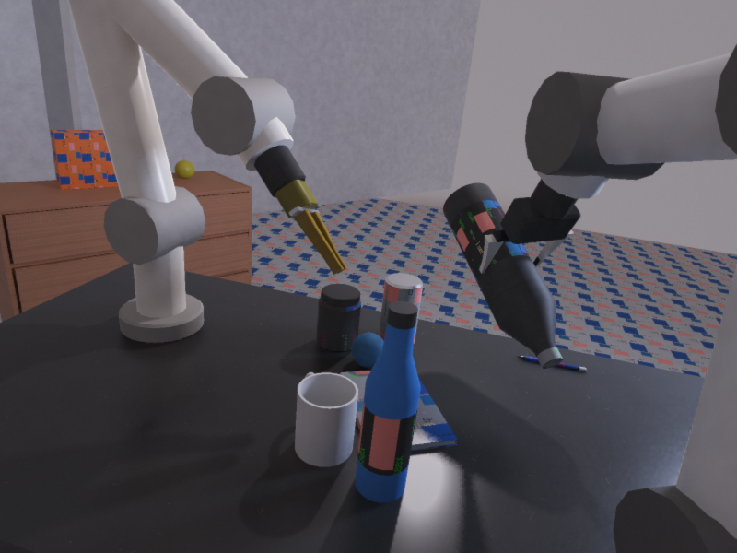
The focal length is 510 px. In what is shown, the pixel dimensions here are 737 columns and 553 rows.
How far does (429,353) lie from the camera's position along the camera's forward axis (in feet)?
2.945

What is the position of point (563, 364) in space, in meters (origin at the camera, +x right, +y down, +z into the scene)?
(0.340, 0.153, 0.890)

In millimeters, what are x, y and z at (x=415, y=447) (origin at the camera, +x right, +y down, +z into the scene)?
(60, 222, 664)

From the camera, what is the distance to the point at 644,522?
1.410 ft

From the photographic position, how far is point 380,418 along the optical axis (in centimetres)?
53.7

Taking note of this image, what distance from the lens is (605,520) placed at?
0.585m

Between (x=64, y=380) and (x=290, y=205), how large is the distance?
40.9 cm

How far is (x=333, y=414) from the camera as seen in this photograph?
59.3cm

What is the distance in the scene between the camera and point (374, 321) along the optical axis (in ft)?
3.256

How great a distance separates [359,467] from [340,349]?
0.986ft

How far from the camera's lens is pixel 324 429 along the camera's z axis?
59.9 centimetres

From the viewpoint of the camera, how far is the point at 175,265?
0.838 metres

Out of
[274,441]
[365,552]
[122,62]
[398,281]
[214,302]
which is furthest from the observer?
[214,302]

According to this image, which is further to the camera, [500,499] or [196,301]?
[196,301]

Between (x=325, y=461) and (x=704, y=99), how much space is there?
0.526 m

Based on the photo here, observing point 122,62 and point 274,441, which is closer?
point 274,441

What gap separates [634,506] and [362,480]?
27.6 centimetres

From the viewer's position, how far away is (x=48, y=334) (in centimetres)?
83.9

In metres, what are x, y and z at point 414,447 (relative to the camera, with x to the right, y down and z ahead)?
(0.059, 0.222, 0.663)

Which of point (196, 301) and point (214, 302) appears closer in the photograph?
point (196, 301)

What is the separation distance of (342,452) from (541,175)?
16.28 inches

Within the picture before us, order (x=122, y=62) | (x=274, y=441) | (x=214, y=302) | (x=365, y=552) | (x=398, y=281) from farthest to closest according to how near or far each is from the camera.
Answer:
(x=214, y=302) → (x=398, y=281) → (x=122, y=62) → (x=274, y=441) → (x=365, y=552)

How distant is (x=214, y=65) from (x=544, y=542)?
0.721 metres
